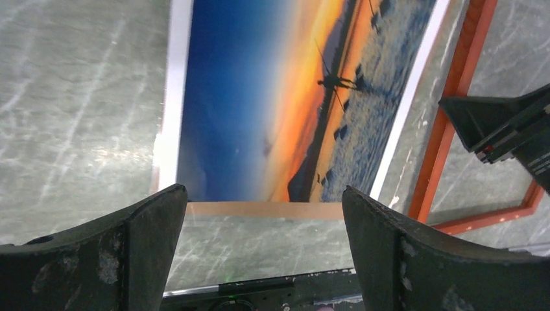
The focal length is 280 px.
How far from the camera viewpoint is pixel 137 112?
0.885 feet

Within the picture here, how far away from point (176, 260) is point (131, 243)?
0.944ft

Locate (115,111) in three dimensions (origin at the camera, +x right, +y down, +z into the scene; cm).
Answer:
(-15.1, -4.4, 26.3)

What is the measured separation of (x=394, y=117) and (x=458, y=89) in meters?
0.101

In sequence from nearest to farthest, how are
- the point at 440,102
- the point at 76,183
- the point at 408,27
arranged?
the point at 76,183, the point at 408,27, the point at 440,102

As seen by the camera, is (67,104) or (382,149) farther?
(382,149)

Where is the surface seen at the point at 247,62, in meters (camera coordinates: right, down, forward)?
(-0.027, -0.095, 0.280)

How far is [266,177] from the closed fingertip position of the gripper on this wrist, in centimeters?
19.1

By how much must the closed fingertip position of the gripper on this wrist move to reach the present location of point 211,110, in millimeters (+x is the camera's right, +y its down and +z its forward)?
(-59, -66, 138)

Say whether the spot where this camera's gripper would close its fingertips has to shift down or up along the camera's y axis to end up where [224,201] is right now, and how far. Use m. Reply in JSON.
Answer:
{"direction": "down", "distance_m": 0.035}

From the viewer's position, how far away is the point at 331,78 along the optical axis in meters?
0.316

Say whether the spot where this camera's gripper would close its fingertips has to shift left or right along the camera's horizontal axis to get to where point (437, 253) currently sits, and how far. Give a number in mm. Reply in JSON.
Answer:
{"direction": "right", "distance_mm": 44}

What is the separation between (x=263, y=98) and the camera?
30.0cm

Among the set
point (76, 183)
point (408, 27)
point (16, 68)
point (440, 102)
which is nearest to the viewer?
point (16, 68)

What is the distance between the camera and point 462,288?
0.055m

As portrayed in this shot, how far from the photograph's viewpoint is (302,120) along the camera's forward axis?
0.326 metres

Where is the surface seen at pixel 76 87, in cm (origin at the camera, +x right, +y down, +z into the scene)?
(-17.6, -6.2, 24.6)

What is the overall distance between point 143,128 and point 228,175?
0.337ft

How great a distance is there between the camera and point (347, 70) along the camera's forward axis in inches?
12.56

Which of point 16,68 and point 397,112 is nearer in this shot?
point 16,68

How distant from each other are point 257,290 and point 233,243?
0.311ft

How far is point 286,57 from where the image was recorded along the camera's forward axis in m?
0.291

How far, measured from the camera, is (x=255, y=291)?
0.406 m

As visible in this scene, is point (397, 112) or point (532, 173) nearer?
point (532, 173)

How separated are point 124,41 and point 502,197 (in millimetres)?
667

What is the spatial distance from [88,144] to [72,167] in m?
0.028

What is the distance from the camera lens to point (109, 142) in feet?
0.892
